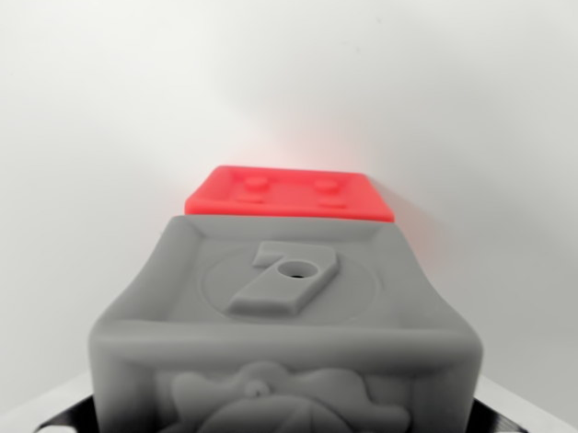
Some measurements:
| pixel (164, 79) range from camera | 15.5cm. |
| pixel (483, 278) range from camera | 17.6cm. |
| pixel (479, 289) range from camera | 17.8cm. |
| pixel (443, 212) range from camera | 16.9cm. |
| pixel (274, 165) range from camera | 16.3cm. |
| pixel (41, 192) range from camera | 16.6cm. |
